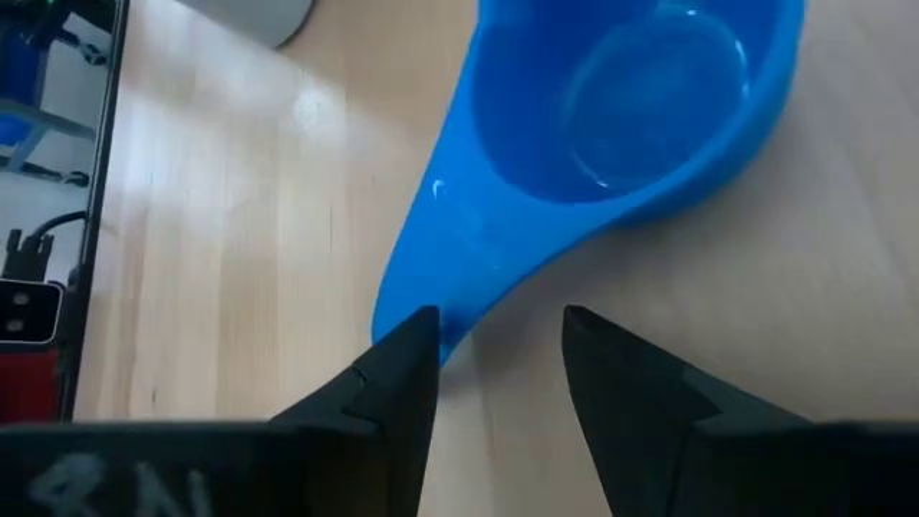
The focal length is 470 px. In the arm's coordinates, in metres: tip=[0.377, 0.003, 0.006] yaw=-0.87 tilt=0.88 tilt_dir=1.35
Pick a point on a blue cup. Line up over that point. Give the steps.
Blue cup: at (621, 95)
Going straight down, the gripper lands at: (500, 339)
Gap right in the picture: about 0.034 m
Gap up in the picture: about 0.055 m
Picture right, in the arm's axes = (cos(yaw), sin(yaw)) = (cos(-0.87), sin(-0.87)) = (0.645, -0.764)
Picture up, in the arm's axes = (-sin(yaw), cos(yaw)) = (0.764, 0.645)
Move = gap right * picture right + gap up * picture up = 0.034 * (0.645, -0.764) + 0.055 * (0.764, 0.645) = (0.064, 0.009) m
Target = tip + move = (0.377, 0.003) + (0.064, 0.009) = (0.441, 0.012) m
Distance to move = sqrt(0.064^2 + 0.009^2) = 0.065 m
Lined up already (within 0.02 m)? 0.065 >= 0.02, so no
